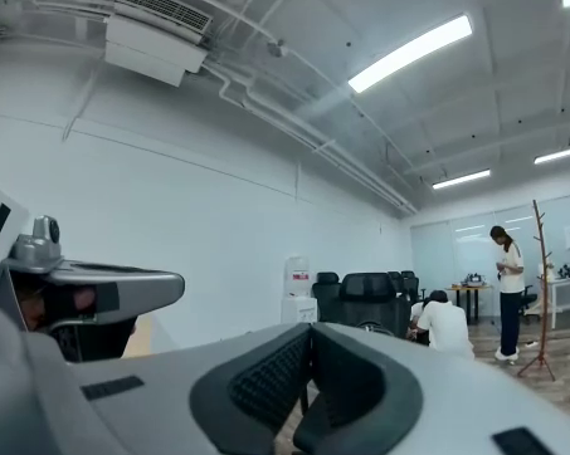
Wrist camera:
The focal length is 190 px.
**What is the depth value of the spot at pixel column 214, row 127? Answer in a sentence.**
The spot at pixel column 214, row 127 appears at a camera distance of 189.0 centimetres.

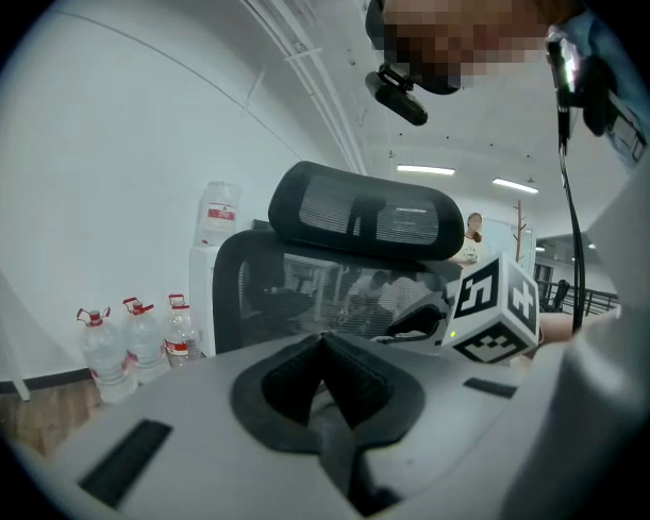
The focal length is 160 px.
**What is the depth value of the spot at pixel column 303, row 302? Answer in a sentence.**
The spot at pixel column 303, row 302 appears at a camera distance of 26.0 centimetres.

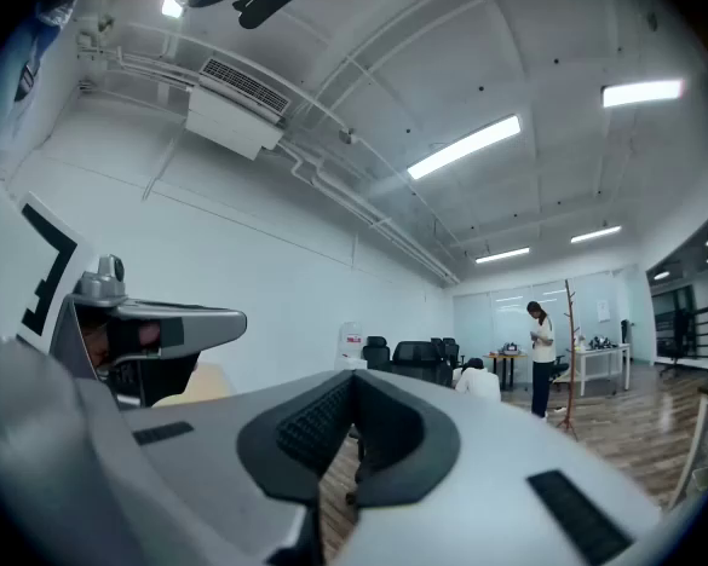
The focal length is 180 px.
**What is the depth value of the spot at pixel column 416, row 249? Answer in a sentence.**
The spot at pixel column 416, row 249 appears at a camera distance of 312.1 centimetres.

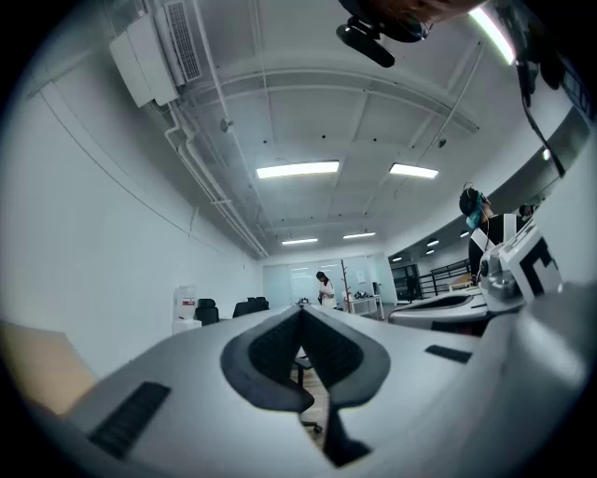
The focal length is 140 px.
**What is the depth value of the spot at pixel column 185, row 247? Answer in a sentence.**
The spot at pixel column 185, row 247 appears at a camera distance of 173.3 centimetres.

